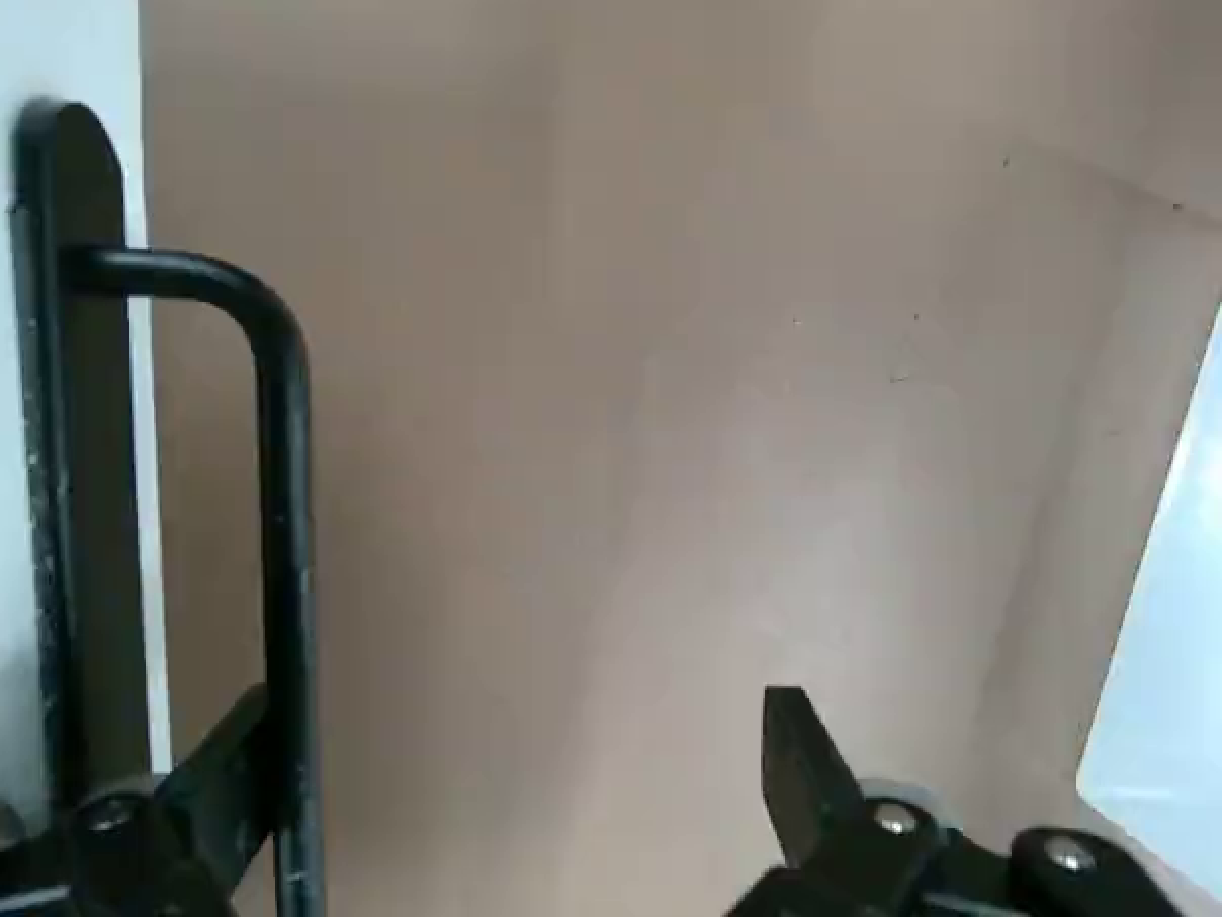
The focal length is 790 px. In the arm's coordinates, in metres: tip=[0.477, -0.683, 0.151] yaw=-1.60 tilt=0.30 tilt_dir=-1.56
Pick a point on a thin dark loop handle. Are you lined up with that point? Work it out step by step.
Thin dark loop handle: pixel (96, 270)
Spot straight below the gripper: (446, 532)
Error right in the image ≈ -0.068 m
Error up in the image ≈ 0.080 m
Image right, in the arm's axes = (cos(yaw), sin(yaw)) = (cos(-1.60), sin(-1.60)) = (-0.029, -1.000)
Image up, in the arm's axes = (-sin(yaw), cos(yaw)) = (1.000, -0.029)
Move = error right · image right + error up · image up = -0.068 · (-0.029, -1.000) + 0.080 · (1.000, -0.029) = (0.082, 0.066) m
New position = tip + move = (0.477, -0.683) + (0.082, 0.066) = (0.559, -0.617) m
Length of the move = √(0.082² + 0.066²) = 0.105 m
Lined up (within 0.02 m)? 0.105 ≥ 0.02, so no
